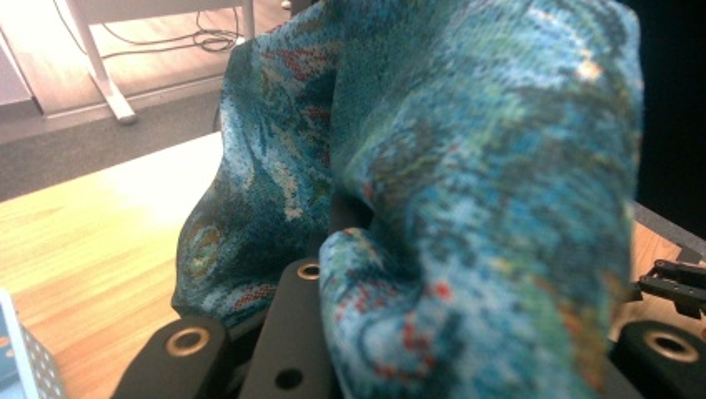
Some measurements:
1. Next: the cloth at (x=465, y=182) or the spot at (x=42, y=359), which is closer to the camera?
The cloth at (x=465, y=182).
2. How far back from the lens is the spot at (x=408, y=118)?
About 69mm.
3. Of the spot at (x=114, y=203) and the spot at (x=260, y=255), which lies nearer to the camera?
The spot at (x=260, y=255).
4. Camera-to-spot at (x=55, y=336) range?
About 290mm.
